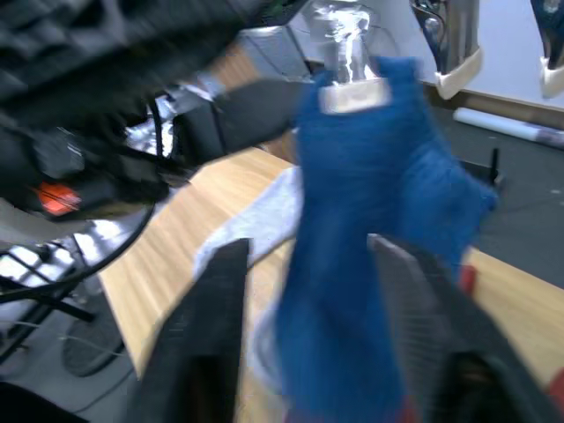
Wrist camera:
(1) Estimate the real-world distance between the spot at column 550, row 325 and the spot at column 150, row 82.
Solution: Around 10.9 in
(2) Let me know the depth of the spot at column 16, row 235.
Solution: Around 4.9 in
(3) what is distance of the spot at column 460, row 303 to the camera
Solution: Around 2.7 in
(4) Quick one: depth of the spot at column 150, row 82?
Solution: Around 3.2 in
